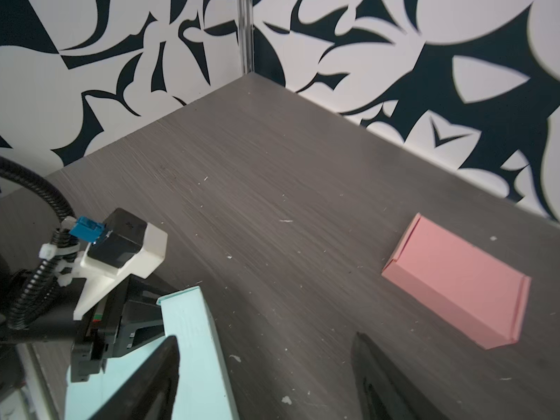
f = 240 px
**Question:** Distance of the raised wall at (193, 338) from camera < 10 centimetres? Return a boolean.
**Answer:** False

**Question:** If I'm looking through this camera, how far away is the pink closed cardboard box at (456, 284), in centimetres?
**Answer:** It's about 32.6 centimetres away.

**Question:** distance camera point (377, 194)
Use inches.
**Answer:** About 18.9 inches from the camera.

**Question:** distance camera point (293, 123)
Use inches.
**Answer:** It's roughly 24.5 inches from the lens.

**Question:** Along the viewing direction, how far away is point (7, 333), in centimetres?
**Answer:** Estimated at 17.8 centimetres.

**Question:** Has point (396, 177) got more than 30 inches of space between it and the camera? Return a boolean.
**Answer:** False

